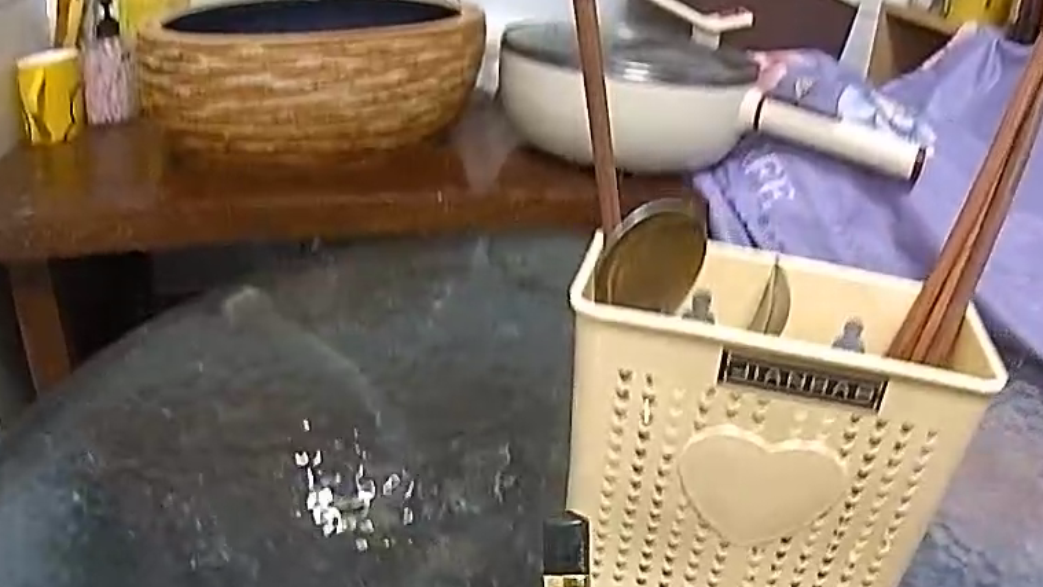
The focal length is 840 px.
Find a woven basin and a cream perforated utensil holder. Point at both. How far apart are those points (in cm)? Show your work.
Woven basin: at (313, 72), depth: about 69.2 cm
Cream perforated utensil holder: at (781, 498), depth: about 28.0 cm
Gap in the image plane: about 45.2 cm
Depth gap = 69.2 - 28.0 = 41.2 cm
Total distance = sqrt(gap in the image plane^2 + depth gap^2) = sqrt(45.2^2 + 41.2^2) = 61.2 cm
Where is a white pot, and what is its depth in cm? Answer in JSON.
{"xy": [630, 92], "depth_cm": 76.8}
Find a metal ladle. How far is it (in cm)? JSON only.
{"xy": [643, 271], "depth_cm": 29.6}
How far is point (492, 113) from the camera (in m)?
1.013
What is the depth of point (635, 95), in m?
0.770
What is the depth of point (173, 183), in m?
0.751
